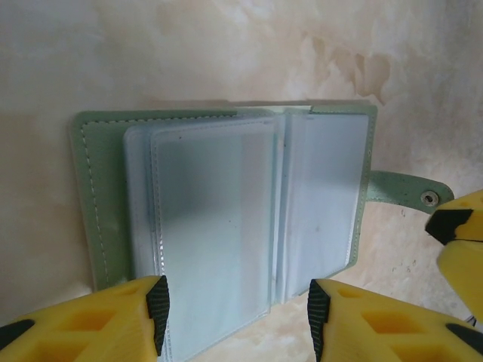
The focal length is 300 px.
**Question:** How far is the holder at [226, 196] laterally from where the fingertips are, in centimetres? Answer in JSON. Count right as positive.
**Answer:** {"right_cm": -0.5}

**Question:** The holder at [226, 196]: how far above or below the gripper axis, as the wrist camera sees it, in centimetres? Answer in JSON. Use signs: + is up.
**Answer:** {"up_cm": 1.7}

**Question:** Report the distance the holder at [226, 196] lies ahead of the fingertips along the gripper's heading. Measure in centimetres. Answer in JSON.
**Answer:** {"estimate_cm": 3.2}

